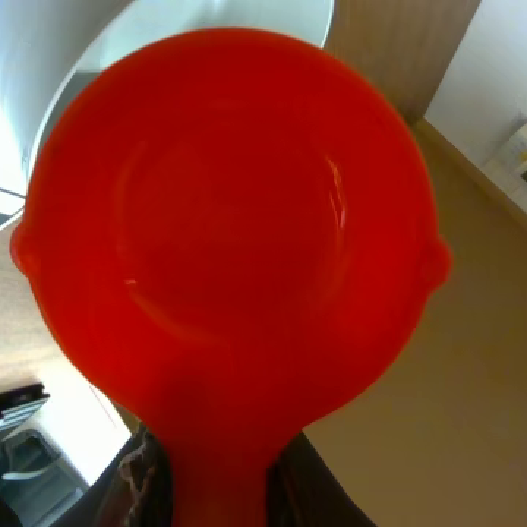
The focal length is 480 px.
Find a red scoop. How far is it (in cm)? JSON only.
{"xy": [233, 256], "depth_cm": 7.6}
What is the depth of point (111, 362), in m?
0.07
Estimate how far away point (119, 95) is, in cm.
7.1
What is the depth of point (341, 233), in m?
0.07
